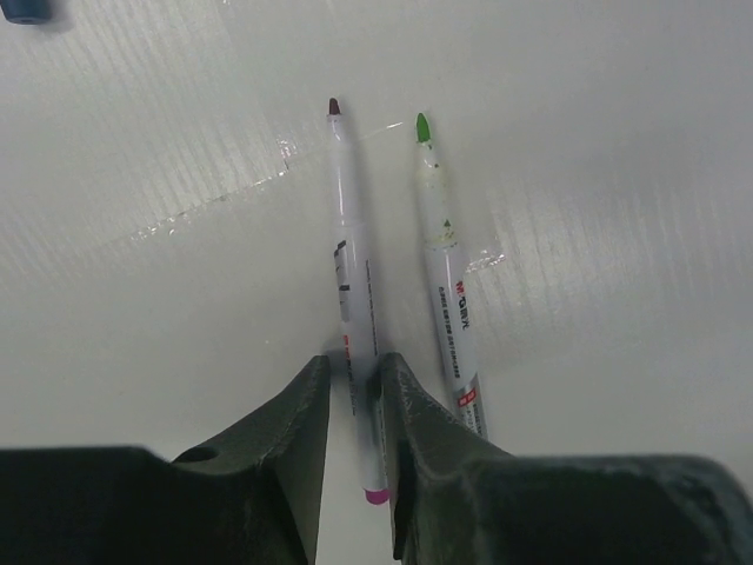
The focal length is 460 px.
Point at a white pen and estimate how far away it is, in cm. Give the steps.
Pixel: (445, 259)
Edge pixels: (428, 279), (464, 275)
Size in pixels = sqrt((464 - 428)^2 + (279 - 275)^2) = 36 px
Actual size: about 1.1 cm
Depth = focal length * actual size / size in pixels = 460 * 1.1 / 36 = 14.1 cm
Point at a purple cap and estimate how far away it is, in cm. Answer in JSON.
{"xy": [378, 497], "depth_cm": 16.4}
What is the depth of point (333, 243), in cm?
13.4
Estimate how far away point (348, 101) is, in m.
0.122
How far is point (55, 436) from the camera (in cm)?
16.0
